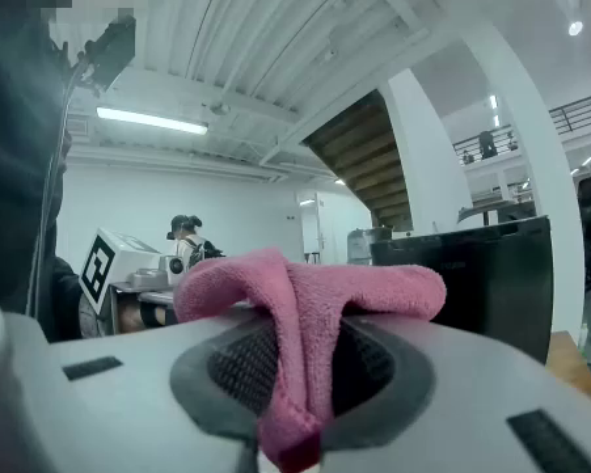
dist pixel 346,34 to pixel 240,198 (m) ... 2.9
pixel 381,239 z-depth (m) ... 2.7
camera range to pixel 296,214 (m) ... 4.2
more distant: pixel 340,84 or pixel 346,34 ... pixel 340,84
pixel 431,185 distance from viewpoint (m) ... 1.6
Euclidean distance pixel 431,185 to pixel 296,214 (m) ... 2.9
